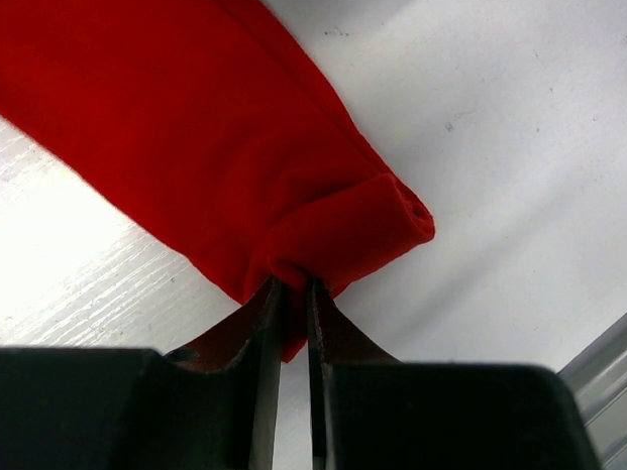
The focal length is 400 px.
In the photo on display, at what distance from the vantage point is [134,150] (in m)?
0.140

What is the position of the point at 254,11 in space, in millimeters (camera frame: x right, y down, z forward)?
(-21, -80, 141)

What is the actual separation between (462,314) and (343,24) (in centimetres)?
13.6

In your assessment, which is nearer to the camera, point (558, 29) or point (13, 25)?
point (13, 25)

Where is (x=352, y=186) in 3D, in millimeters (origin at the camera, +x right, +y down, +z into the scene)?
(15, -18, 148)

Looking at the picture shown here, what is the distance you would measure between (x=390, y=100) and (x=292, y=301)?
91 millimetres

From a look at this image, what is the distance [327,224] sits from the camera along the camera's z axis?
137mm

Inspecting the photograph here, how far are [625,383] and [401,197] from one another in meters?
0.177

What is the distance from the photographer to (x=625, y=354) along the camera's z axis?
205mm

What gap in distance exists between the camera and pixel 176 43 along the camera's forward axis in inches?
5.38

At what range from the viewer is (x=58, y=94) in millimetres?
135

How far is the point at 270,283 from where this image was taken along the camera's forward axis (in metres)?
0.131

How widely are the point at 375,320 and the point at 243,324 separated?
93 millimetres

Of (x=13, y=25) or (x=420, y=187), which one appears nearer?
(x=13, y=25)

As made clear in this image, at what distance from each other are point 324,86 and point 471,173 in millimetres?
76

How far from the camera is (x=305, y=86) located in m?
0.149

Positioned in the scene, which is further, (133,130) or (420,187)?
(420,187)

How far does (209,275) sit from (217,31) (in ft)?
0.289

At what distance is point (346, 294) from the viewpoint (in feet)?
0.557

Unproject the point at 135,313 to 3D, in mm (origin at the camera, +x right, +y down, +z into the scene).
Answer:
(-69, 30, 153)

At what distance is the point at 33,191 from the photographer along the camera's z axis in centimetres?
14.0
